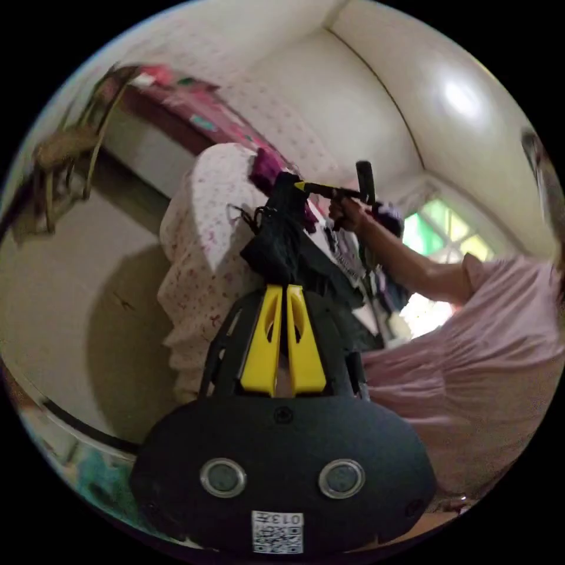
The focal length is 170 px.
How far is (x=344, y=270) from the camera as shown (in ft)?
3.672

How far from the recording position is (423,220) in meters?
2.102

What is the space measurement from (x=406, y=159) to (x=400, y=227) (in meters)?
2.837

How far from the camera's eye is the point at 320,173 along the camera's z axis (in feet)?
8.818

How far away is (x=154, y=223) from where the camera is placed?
3.474 ft

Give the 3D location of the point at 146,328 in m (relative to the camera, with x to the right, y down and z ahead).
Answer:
(-0.870, 0.257, 0.806)

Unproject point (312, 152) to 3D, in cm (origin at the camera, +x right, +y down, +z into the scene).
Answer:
(47.8, -241.0, 239.3)

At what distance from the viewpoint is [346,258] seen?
1033 mm

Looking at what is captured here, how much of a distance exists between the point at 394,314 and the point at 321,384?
164.9 cm

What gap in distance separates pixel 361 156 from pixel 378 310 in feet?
8.974

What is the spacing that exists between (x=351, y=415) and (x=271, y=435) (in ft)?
0.091

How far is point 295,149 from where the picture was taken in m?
2.361

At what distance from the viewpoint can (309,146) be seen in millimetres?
2303

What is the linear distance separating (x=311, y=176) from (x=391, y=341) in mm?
3028

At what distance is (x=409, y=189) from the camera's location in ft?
7.230

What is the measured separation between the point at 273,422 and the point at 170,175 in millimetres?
1450

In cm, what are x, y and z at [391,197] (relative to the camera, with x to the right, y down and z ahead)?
(196.1, -165.3, 243.8)

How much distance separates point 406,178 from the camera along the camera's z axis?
2.358 meters
